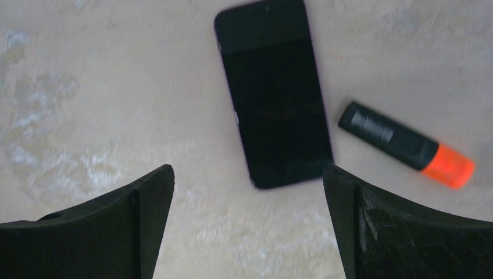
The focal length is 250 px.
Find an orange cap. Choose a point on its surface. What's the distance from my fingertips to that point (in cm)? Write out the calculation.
Where the fingertips would meet: at (248, 169), depth: about 15.0 cm
Orange cap: at (448, 165), depth: about 19.0 cm
Ahead = object depth - fingertip depth = 19.0 - 15.0 = 4.0 cm
Right of the fingertips: about 15.2 cm
Down from the fingertips: about 0.2 cm
Straight-line distance = sqrt(ahead^2 + right^2 + down^2) = sqrt(4.0^2 + 15.2^2 + 0.2^2) = 15.7 cm
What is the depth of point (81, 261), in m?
0.068
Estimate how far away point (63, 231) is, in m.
0.062
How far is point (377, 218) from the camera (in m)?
0.086
